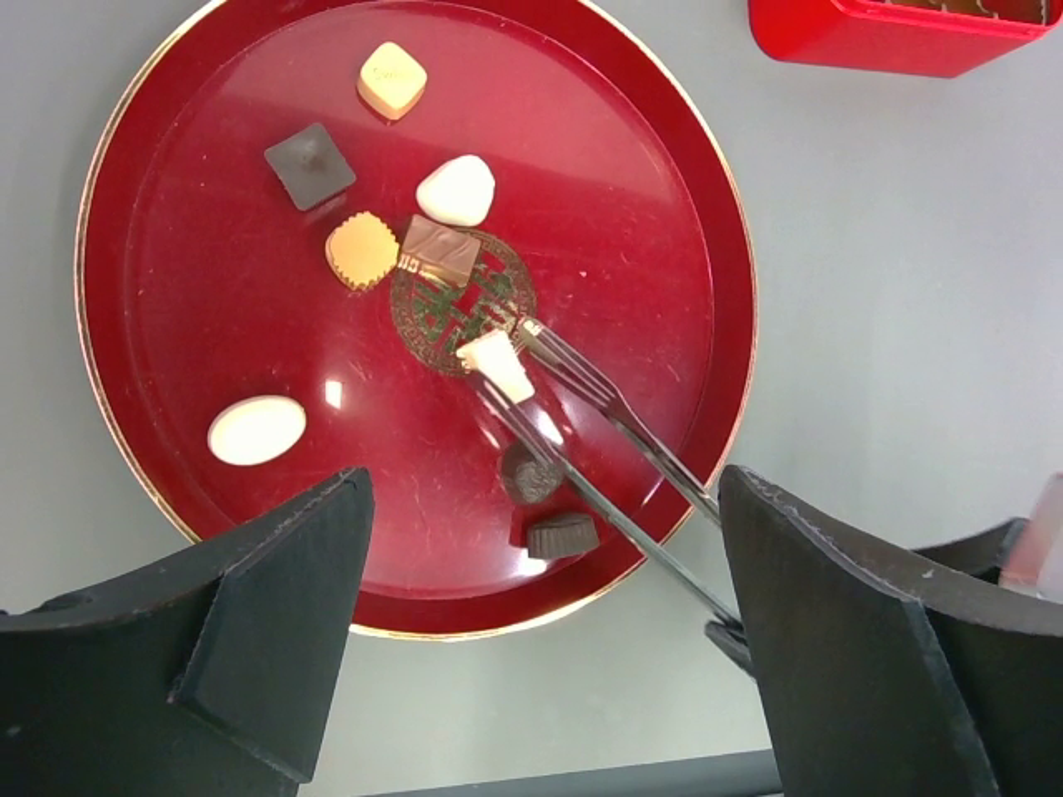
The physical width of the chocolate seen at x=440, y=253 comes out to 3.3 centimeters.
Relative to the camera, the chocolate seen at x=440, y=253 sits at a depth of 28.8 centimeters.
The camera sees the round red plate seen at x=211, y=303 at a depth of 26.8 centimeters.
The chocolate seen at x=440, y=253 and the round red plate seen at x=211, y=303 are 9.8 centimeters apart.
